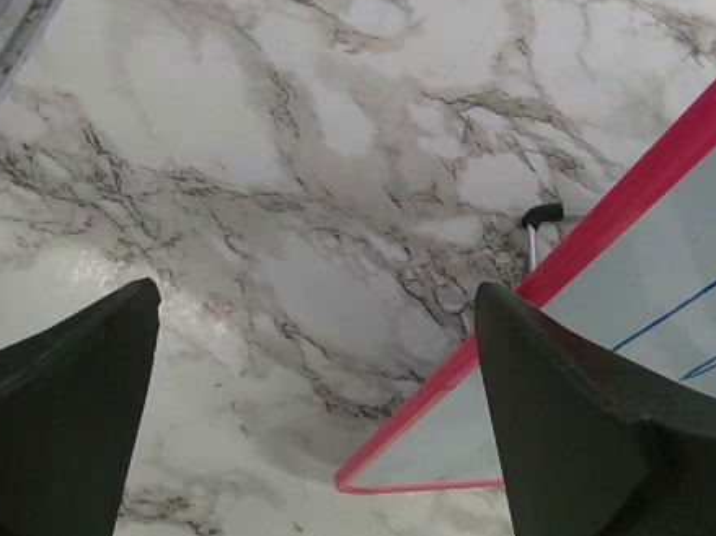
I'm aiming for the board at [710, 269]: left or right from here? The board at [710, 269]? right.
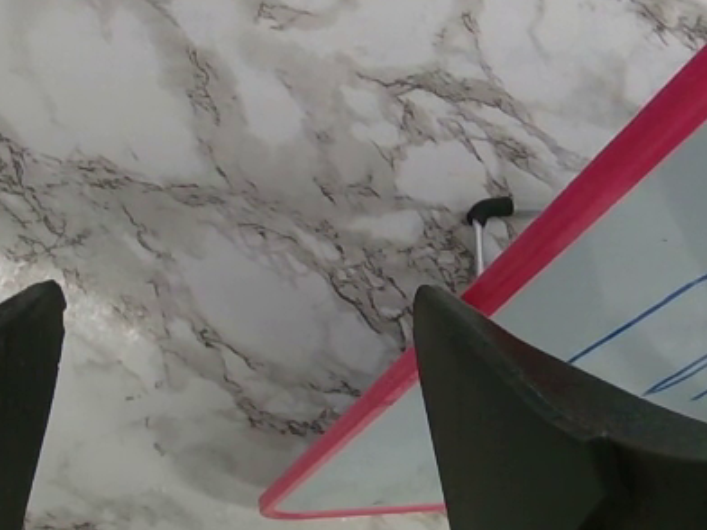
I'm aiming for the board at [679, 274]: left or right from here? The board at [679, 274]? right.
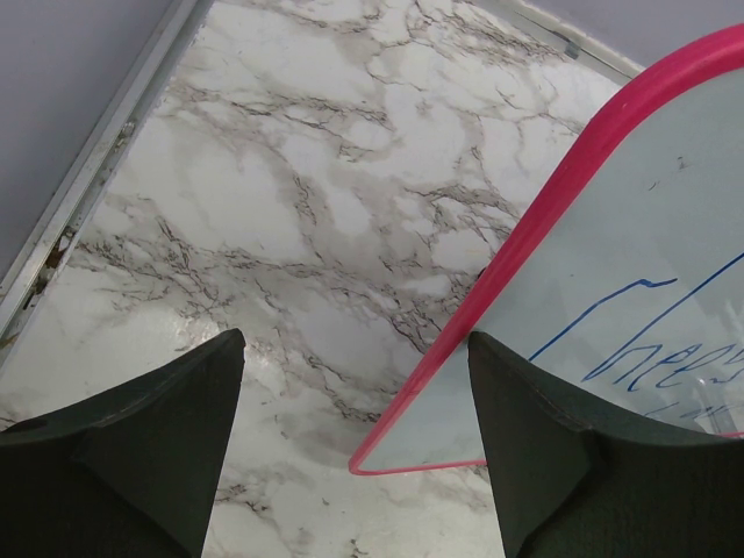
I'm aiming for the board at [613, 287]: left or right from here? The board at [613, 287]? right.
